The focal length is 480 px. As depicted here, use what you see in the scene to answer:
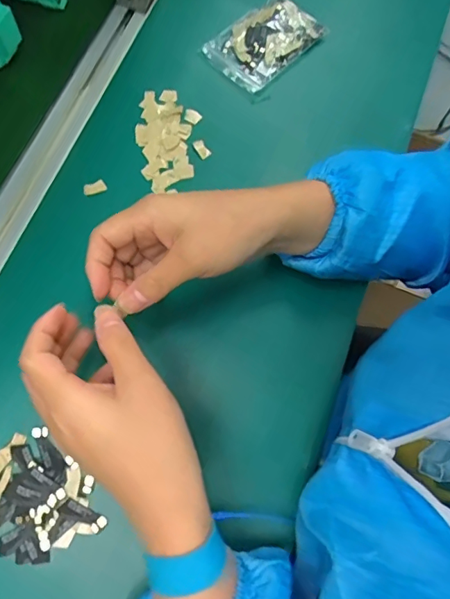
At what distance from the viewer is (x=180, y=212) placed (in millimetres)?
309

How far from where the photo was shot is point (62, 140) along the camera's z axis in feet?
1.442

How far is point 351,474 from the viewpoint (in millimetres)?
276

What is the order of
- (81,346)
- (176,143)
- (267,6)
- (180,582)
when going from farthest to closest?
(267,6)
(176,143)
(81,346)
(180,582)

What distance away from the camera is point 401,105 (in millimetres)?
548

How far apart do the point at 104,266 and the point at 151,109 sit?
21.2cm

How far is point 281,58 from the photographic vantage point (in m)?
0.487

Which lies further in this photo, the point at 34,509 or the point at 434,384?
the point at 34,509

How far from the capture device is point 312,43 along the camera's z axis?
1.632 feet

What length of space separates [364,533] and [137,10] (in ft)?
1.691

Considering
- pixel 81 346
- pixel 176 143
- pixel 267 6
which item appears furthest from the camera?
pixel 267 6

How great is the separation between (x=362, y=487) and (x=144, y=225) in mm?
201

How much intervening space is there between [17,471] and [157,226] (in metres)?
0.214

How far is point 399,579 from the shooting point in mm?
247

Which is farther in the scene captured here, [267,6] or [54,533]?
[267,6]

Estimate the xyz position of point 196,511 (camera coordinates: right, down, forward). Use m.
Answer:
(-0.016, 0.113, 0.262)

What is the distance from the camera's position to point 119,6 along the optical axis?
1.620 feet

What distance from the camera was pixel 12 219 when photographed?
1.352 ft

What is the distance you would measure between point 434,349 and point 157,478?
0.181 meters

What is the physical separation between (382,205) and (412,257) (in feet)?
0.201

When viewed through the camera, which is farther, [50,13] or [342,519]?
[50,13]

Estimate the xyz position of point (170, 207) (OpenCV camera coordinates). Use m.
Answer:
(-0.036, -0.059, 0.310)

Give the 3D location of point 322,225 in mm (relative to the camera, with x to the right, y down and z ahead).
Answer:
(69, -53, 351)
